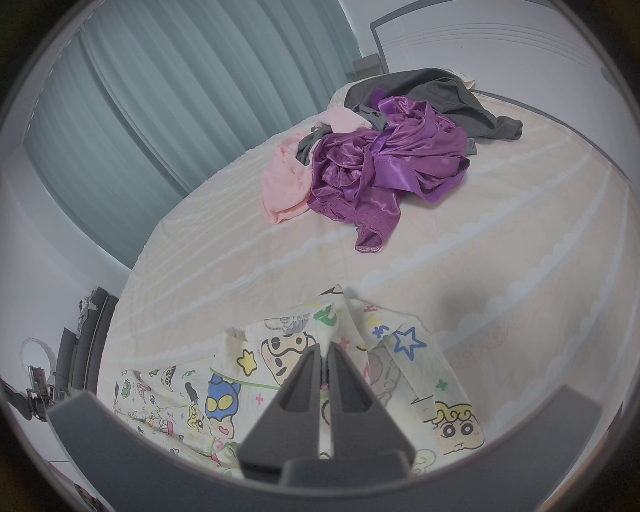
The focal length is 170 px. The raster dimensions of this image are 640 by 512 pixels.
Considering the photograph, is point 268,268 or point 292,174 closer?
point 268,268

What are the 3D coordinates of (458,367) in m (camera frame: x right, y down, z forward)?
(0.102, 0.081, 0.091)

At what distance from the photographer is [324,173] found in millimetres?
227

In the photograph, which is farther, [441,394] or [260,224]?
[260,224]

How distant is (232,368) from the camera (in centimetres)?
11.3

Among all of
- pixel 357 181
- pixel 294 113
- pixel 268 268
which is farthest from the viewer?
pixel 294 113

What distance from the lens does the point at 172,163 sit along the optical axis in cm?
101.7

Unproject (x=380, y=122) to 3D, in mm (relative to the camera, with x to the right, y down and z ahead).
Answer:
(100, -218, 227)

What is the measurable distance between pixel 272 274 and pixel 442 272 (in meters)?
0.190

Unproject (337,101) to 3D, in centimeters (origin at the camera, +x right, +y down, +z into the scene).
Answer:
(10.1, -87.8, 77.2)

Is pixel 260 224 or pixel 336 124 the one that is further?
pixel 260 224

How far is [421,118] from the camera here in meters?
0.176

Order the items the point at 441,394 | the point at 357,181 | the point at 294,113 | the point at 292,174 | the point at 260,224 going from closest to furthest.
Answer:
the point at 441,394
the point at 357,181
the point at 292,174
the point at 260,224
the point at 294,113

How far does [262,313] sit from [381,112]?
380mm

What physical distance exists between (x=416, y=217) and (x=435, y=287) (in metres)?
0.087

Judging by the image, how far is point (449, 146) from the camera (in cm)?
17.0

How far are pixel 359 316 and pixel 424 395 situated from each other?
0.259 ft

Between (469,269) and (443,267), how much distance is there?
0.083 feet

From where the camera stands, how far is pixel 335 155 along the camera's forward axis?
0.699ft

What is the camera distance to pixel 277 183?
273 millimetres

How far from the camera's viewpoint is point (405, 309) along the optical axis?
0.134 m

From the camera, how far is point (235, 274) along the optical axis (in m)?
0.248

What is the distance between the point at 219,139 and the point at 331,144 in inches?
52.26
